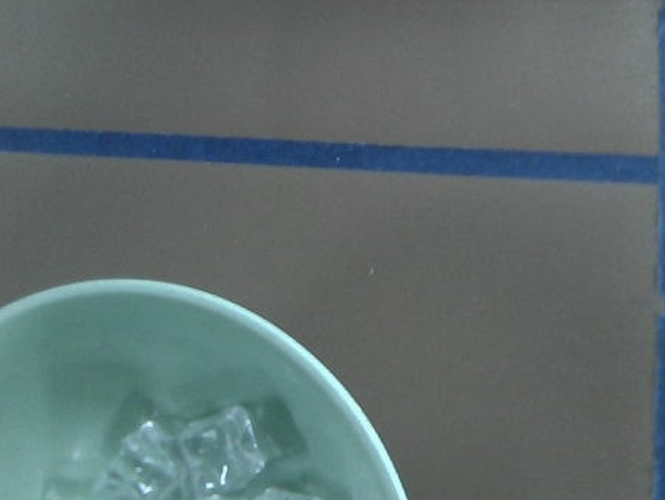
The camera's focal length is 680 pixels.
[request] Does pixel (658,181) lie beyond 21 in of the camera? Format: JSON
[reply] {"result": false}
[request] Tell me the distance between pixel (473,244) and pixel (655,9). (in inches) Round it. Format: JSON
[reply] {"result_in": 4}
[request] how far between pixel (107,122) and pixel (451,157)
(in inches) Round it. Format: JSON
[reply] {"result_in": 5}
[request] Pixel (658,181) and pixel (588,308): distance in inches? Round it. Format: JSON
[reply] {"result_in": 2}
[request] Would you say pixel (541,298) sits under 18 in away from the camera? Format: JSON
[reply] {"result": true}
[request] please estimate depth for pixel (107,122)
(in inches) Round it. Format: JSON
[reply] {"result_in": 10}
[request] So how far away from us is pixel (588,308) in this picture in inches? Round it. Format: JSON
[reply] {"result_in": 9}
